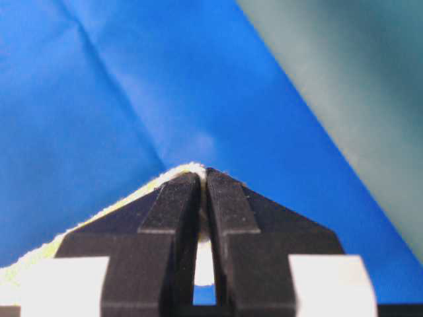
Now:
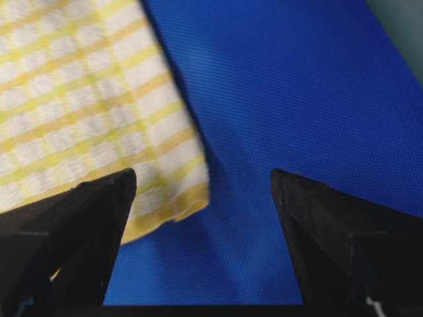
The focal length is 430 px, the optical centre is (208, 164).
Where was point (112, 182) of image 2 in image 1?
on the gripper
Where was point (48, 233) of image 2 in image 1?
on the gripper
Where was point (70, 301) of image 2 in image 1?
on the gripper
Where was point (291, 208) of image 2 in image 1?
on the gripper
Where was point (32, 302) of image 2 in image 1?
on the gripper
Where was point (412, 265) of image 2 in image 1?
on the gripper
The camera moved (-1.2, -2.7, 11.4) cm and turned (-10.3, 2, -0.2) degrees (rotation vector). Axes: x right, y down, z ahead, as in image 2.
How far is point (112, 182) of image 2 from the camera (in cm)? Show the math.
Same point in image 1: it moves with the camera, so can't triangulate
Depth ≈ 13.1 cm
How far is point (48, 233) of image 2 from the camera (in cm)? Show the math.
Same point in image 1: it moves with the camera, so can't triangulate
Depth ≈ 9.0 cm
